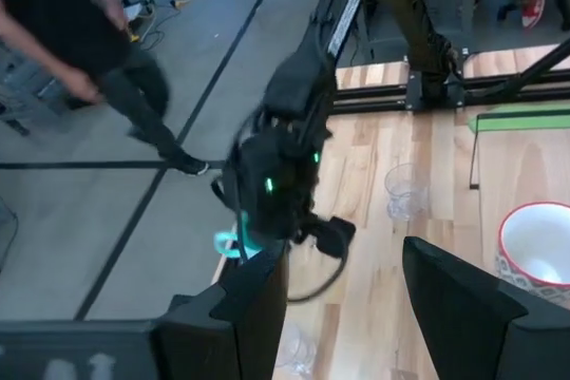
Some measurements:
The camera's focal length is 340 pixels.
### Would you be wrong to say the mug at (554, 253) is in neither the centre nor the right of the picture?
Yes.

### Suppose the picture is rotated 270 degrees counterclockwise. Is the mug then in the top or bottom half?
Bottom.

